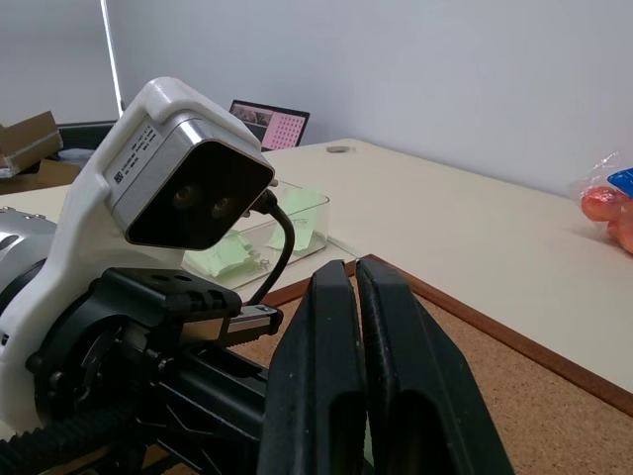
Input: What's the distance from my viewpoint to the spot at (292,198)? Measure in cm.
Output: 44.2
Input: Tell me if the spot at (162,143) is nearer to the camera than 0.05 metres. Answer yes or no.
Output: No
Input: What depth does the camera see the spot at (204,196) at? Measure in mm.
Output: 119
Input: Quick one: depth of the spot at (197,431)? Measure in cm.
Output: 9.4
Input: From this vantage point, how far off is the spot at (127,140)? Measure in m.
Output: 0.112
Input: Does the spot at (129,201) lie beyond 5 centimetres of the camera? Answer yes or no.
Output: Yes
